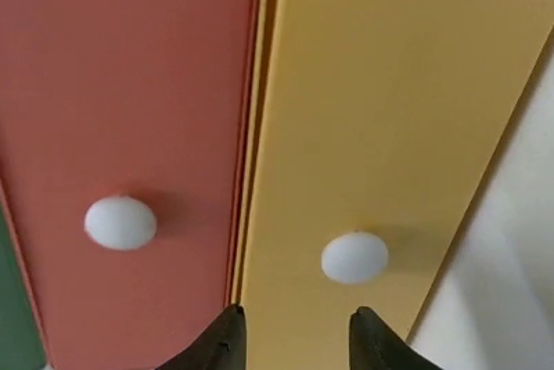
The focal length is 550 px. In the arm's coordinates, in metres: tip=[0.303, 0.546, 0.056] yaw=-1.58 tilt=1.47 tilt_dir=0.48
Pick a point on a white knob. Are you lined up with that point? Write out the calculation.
White knob: at (355, 258)
Going straight down, the gripper lands at: (503, 318)
Gap right in the image ≈ -0.016 m
Gap up in the image ≈ 0.020 m
Image right, in the arm's axes = (cos(yaw), sin(yaw)) = (cos(-1.58), sin(-1.58)) = (-0.009, -1.000)
Image up, in the arm's axes = (-sin(yaw), cos(yaw)) = (1.000, -0.009)
Move = gap right · image right + gap up · image up = -0.016 · (-0.009, -1.000) + 0.020 · (1.000, -0.009) = (0.020, 0.016) m
New position = tip + move = (0.303, 0.546) + (0.020, 0.016) = (0.323, 0.562) m
Distance to move = √(0.020² + 0.016²) = 0.026 m
Lined up (within 0.02 m)? 0.026 ≥ 0.02, so no
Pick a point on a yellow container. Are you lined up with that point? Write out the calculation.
Yellow container: at (410, 13)
Going straight down, the gripper lands at: (503, 318)
Gap right in the image ≈ 0.041 m (as if seen from straight overhead; perspective puts the point's pixel left of the landing spot)
Gap up in the image ≈ 0.068 m
Image right, in the arm's axes = (cos(yaw), sin(yaw)) = (cos(-1.58), sin(-1.58)) = (-0.009, -1.000)
Image up, in the arm's axes = (-sin(yaw), cos(yaw)) = (1.000, -0.009)
Move = gap right · image right + gap up · image up = 0.041 · (-0.009, -1.000) + 0.068 · (1.000, -0.009) = (0.068, -0.042) m
New position = tip + move = (0.303, 0.546) + (0.068, -0.042) = (0.371, 0.504) m
Distance to move = √(0.068² + (-0.042)²) = 0.080 m
Lined up (within 0.02 m)? 0.080 ≥ 0.02, so no
